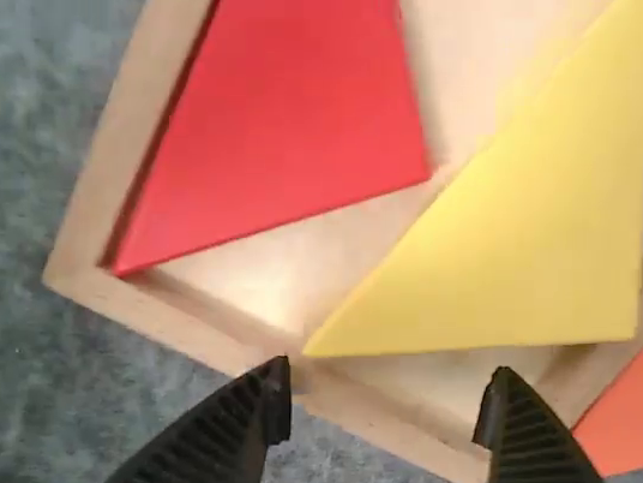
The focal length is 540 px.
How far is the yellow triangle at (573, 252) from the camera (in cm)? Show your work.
Real size ≈ 4.7 cm
Endpoints: (467, 164), (637, 305)
Apparent size = √((637 − 467)² + (305 − 164)²) = 221 px
Depth = focal length × real size ÷ apparent size = 540 × 4.7 ÷ 221 = 11.5 cm
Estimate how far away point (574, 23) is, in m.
0.102
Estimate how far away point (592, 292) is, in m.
0.114
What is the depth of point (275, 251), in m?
0.122
